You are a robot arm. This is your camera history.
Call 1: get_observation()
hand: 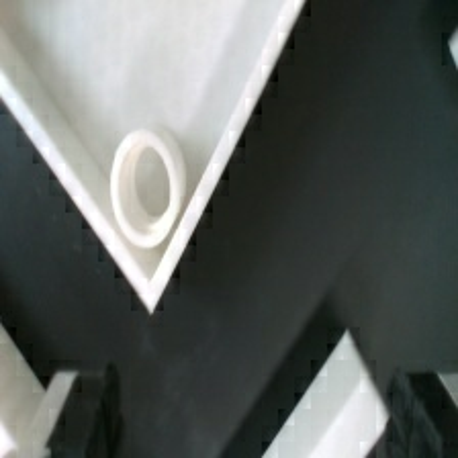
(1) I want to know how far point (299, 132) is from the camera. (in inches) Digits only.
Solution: 7.1
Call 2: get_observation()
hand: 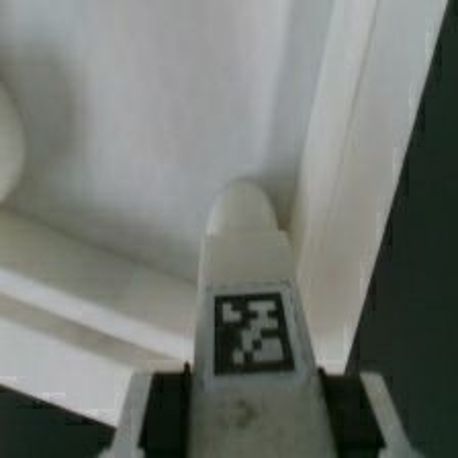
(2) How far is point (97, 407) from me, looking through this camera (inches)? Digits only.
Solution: 5.4
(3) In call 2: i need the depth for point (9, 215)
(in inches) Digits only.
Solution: 5.5
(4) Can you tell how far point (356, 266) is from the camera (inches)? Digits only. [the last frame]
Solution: 4.7
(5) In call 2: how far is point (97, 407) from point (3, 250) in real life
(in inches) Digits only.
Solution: 2.0
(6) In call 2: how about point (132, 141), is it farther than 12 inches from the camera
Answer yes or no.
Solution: No
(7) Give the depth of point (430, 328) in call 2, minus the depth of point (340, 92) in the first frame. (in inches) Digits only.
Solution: -1.0
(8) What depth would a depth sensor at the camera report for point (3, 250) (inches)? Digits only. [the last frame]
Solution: 5.0
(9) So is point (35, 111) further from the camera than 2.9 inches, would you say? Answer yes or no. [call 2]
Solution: Yes
